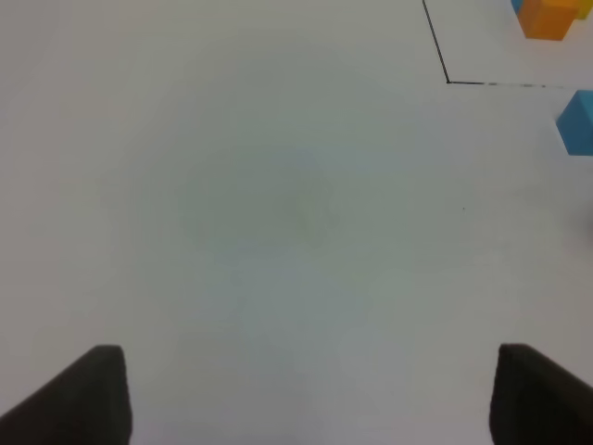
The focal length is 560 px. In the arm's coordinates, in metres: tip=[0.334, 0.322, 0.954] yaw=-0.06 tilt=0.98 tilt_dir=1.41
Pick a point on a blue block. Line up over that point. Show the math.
Blue block: at (575, 120)
Where the gripper would land: below the image
Offset right in the image ≈ 0.258 m
Offset up in the image ≈ 0.287 m
Image right, in the arm's axes = (cos(yaw), sin(yaw)) = (cos(-0.06), sin(-0.06)) = (0.998, -0.060)
Image up, in the arm's axes = (-sin(yaw), cos(yaw)) = (0.060, 0.998)
Move = offset right · image right + offset up · image up = 0.258 · (0.998, -0.060) + 0.287 · (0.060, 0.998) = (0.275, 0.271) m
New position = tip + move = (0.334, 0.322) + (0.275, 0.271) = (0.609, 0.593) m
Distance to move = √(0.275² + 0.271²) = 0.386 m
Lined up already (within 0.02 m)? 0.386 ≥ 0.02, so no
